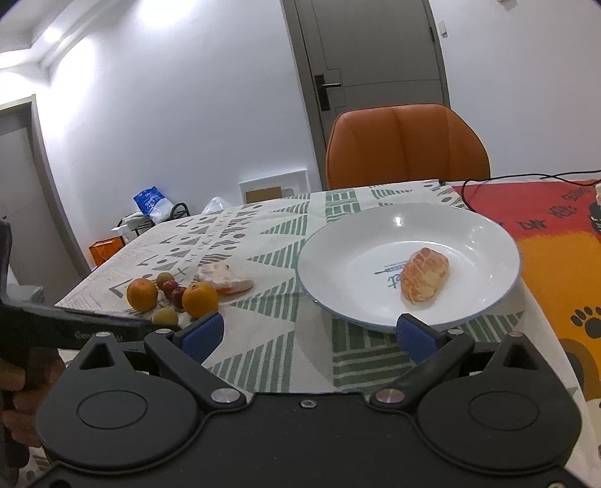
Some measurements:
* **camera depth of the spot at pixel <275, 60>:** 1.41 m
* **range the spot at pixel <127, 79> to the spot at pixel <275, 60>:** 1.16 m
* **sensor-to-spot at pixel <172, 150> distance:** 1.74 m
